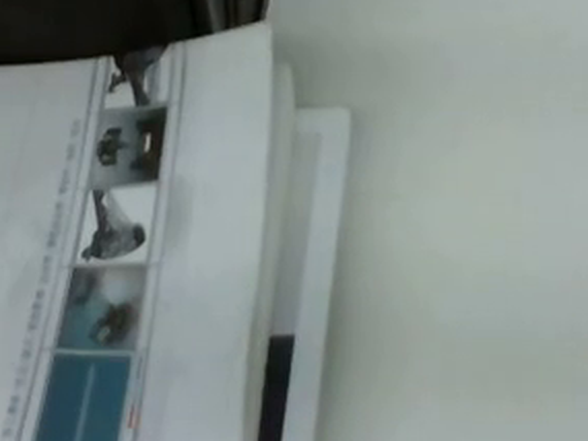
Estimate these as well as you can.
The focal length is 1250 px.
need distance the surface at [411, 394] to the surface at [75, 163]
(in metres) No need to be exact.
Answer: 0.12 metres.
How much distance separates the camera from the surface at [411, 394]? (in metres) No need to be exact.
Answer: 0.36 metres.
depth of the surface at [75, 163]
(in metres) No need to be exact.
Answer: 0.36 metres.
